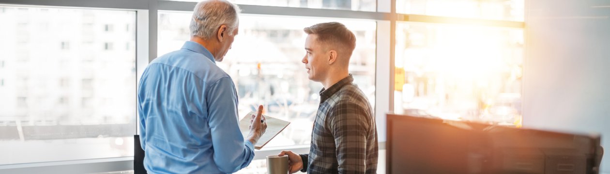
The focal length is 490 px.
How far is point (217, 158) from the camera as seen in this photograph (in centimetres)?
148

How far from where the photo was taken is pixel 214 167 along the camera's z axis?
59.9 inches

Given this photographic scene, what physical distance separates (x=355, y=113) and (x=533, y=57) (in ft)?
10.4

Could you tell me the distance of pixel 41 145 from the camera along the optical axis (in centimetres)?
272

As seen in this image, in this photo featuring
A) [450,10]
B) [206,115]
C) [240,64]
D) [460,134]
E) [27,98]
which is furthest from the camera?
[450,10]

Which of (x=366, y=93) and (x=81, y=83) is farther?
(x=366, y=93)

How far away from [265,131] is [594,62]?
306cm

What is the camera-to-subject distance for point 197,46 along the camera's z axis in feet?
5.04

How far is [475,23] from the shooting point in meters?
3.93

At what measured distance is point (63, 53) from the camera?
2.76m

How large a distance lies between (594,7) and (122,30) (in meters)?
3.35

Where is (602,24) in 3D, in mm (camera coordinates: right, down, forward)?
(2222, -466, 3680)

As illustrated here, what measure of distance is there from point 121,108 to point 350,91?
1.78 metres

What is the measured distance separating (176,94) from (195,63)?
0.11 metres

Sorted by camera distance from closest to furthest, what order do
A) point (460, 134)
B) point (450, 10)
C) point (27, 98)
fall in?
point (460, 134) → point (27, 98) → point (450, 10)

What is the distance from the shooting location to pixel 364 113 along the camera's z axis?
1.56 meters

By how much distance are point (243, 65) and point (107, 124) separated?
0.93 m

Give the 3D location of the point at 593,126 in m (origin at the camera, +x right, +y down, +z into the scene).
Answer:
(2.20, 0.30, 3.77)

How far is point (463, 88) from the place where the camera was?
13.2 ft

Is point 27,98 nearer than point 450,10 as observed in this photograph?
Yes

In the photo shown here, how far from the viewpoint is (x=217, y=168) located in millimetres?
1527

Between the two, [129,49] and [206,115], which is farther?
[129,49]

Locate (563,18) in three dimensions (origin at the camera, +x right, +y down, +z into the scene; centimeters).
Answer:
(204, -54, 389)
